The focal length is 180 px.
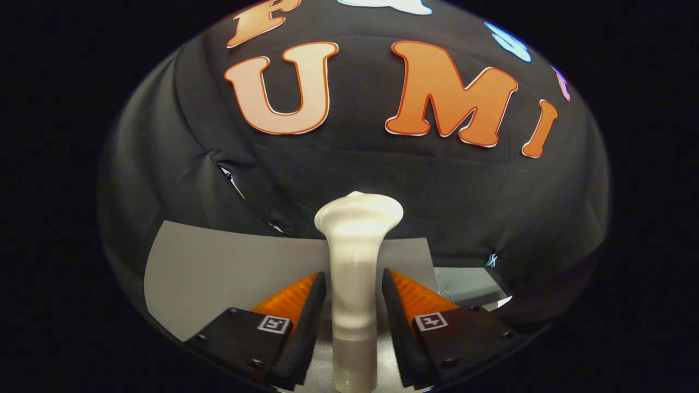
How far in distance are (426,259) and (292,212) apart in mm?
653

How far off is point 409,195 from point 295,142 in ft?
1.350

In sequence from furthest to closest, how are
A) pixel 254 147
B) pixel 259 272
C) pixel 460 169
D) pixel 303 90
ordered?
pixel 254 147, pixel 460 169, pixel 303 90, pixel 259 272

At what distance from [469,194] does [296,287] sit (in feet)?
1.908

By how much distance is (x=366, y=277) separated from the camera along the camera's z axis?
0.132 metres

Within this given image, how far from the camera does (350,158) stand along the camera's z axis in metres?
0.514

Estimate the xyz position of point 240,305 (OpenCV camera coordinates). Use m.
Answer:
(-0.125, 0.129, 0.134)

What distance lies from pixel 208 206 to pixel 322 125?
62.2 centimetres

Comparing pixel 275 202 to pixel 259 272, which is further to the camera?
pixel 275 202

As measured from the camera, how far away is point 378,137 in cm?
44.1

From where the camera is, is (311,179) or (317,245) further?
(311,179)

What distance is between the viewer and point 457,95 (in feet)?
0.933

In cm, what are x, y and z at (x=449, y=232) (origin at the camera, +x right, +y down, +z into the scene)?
(39.7, 13.6, 65.9)

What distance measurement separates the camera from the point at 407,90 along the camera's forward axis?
1.030ft

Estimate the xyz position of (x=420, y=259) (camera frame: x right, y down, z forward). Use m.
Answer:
(0.077, 0.073, 0.186)

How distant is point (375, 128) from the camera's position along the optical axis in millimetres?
423

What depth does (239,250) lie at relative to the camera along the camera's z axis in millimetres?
193

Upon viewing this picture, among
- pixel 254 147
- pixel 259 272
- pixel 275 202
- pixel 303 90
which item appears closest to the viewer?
pixel 259 272

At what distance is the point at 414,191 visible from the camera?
54.3cm

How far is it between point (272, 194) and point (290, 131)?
35.7 centimetres

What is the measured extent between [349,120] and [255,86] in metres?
0.311

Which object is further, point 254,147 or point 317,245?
point 254,147

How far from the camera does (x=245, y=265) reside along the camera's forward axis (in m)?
0.177
